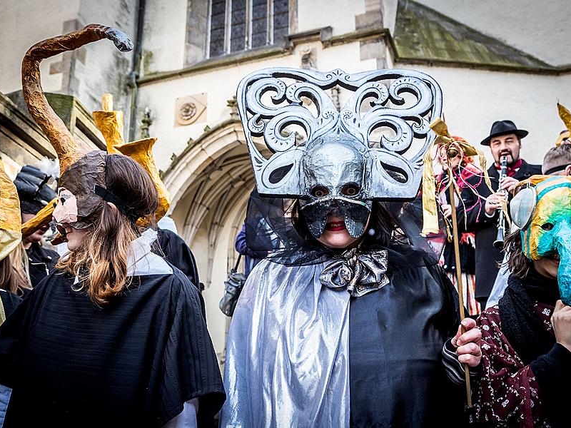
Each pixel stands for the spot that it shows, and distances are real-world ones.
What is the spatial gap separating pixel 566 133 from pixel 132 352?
3.31 metres

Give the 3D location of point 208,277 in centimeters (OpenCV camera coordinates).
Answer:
(-160, 130, 1057)

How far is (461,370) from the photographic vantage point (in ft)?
6.08

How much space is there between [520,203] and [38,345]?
1864mm

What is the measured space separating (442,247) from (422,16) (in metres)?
8.98

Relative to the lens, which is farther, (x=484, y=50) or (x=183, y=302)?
(x=484, y=50)

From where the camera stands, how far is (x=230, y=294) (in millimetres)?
4312

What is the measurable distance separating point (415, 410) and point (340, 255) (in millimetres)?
683

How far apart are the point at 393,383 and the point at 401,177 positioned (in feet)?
2.93

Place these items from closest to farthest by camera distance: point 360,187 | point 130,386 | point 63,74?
1. point 130,386
2. point 360,187
3. point 63,74

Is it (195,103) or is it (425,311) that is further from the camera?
(195,103)

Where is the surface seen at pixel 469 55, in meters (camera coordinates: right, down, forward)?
(3.52, -3.03, 9.65)

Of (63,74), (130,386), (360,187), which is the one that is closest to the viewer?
(130,386)

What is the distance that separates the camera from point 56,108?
5.84 meters

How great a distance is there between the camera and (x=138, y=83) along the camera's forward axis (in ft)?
35.6

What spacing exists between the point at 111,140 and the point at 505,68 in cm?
838

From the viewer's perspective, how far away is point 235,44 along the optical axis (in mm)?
11003

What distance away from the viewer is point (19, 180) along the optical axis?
3553 millimetres

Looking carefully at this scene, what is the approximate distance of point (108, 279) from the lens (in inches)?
73.3

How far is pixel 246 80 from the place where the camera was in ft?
8.15

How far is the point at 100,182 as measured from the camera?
77.8 inches

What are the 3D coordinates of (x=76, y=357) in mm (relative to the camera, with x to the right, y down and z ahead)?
(-729, 503, 1803)
